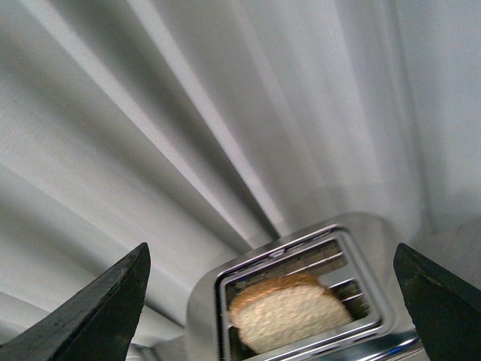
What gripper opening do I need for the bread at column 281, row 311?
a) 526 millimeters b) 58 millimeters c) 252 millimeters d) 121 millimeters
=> b)
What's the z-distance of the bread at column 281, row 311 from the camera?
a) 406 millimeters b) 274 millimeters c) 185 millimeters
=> b)
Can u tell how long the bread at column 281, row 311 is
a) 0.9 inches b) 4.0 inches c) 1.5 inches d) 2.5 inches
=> b)
